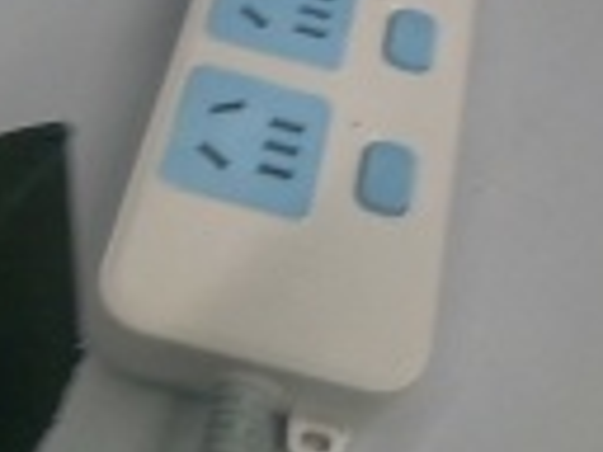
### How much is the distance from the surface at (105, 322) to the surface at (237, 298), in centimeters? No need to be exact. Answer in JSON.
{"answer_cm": 3}

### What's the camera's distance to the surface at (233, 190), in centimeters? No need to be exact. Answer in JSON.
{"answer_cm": 23}

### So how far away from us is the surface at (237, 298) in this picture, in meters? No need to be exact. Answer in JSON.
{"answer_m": 0.22}

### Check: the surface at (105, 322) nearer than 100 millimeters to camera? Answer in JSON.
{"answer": false}

